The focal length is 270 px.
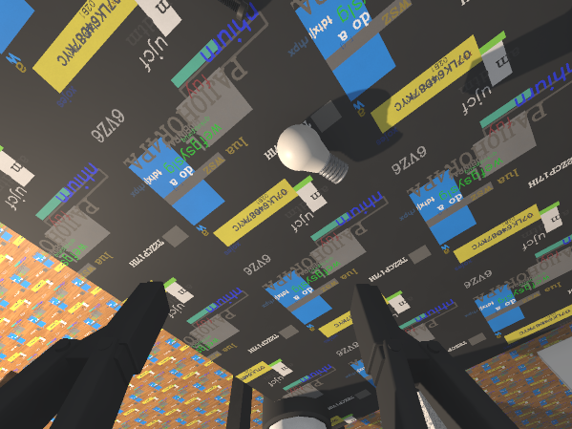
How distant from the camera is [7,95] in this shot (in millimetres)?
179

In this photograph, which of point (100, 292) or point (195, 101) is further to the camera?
point (100, 292)

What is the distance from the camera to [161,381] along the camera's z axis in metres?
1.725

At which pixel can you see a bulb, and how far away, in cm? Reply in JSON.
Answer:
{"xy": [308, 153], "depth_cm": 17.4}

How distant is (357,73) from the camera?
0.592 ft

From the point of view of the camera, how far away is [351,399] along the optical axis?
1.163 feet

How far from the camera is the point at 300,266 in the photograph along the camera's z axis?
0.252 metres

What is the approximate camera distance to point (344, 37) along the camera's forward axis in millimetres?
171

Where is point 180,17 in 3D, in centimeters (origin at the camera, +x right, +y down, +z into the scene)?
(-6.2, -11.7, 16.4)

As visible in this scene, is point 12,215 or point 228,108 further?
point 12,215

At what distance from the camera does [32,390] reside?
0.089 metres

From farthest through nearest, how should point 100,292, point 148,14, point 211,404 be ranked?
point 211,404, point 100,292, point 148,14

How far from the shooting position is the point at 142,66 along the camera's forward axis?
175mm

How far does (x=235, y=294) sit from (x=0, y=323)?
191.5cm

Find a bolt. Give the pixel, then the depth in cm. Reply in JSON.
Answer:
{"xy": [226, 1], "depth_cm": 15.6}

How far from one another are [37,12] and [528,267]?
1.411 feet

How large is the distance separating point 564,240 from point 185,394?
212.6 centimetres

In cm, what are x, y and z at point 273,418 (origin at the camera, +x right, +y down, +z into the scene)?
(-1.5, 24.9, 33.4)

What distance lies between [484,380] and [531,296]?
87.95 inches
